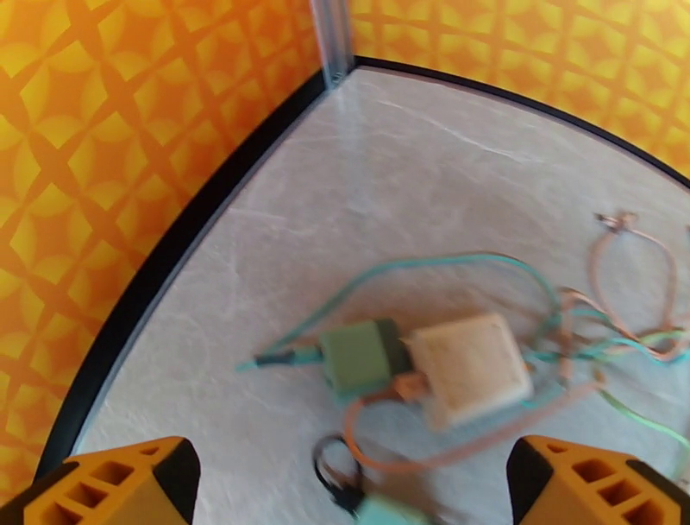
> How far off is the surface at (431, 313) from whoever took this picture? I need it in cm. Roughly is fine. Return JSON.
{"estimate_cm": 24}
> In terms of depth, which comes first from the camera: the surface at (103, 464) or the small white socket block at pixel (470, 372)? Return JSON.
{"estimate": "surface at (103, 464)"}
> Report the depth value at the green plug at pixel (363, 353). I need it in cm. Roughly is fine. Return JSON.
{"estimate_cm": 20}
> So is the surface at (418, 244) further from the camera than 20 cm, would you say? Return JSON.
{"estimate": true}
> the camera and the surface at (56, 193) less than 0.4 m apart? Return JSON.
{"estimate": true}
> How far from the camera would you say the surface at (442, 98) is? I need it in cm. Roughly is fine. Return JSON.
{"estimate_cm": 35}
